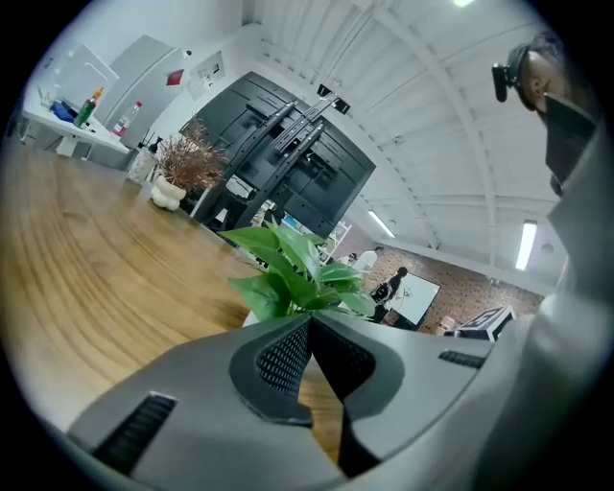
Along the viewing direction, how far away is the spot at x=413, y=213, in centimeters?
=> 256.7 cm.
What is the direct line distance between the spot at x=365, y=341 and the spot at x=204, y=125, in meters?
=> 1.121 m.
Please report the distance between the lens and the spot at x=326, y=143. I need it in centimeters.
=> 72.0 cm.
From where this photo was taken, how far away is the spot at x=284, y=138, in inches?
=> 26.0 in.
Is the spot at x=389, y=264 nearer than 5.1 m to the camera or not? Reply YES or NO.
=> YES.
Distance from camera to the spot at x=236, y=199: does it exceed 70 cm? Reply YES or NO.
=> YES.
